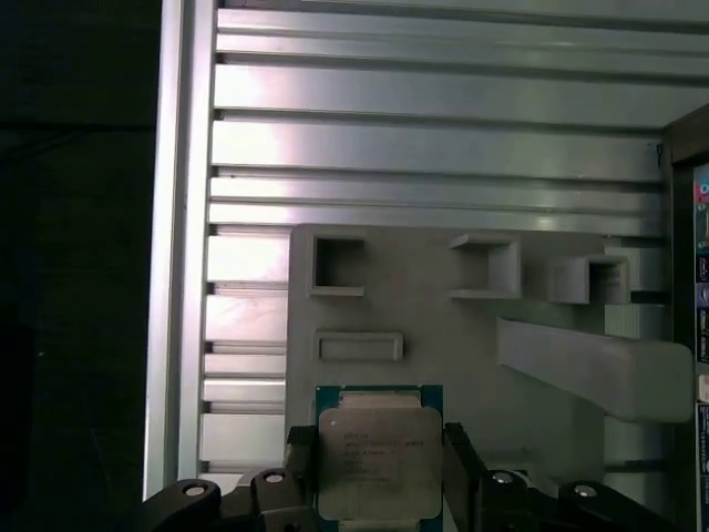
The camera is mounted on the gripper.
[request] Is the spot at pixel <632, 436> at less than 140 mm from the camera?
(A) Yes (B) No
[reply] (B)
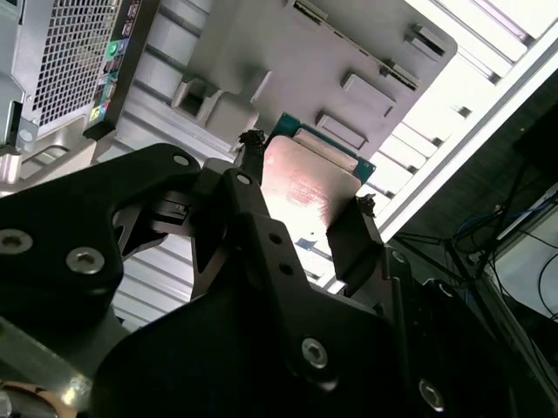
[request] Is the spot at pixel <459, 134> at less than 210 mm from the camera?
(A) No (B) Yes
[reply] (A)
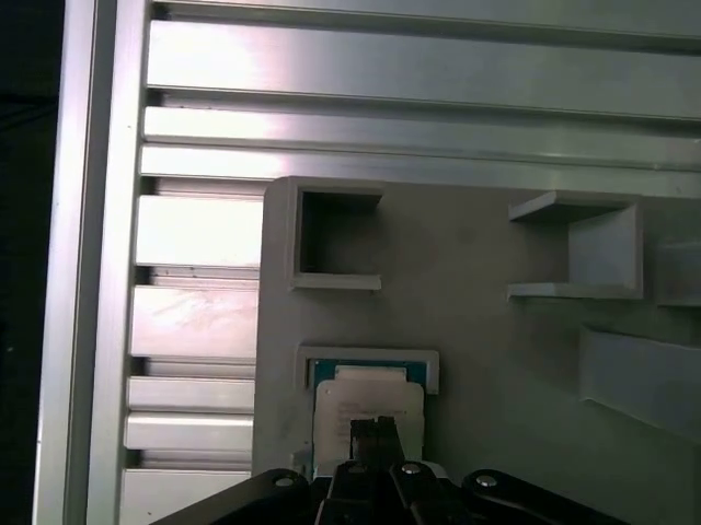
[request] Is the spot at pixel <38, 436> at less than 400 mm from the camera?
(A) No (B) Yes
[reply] (B)
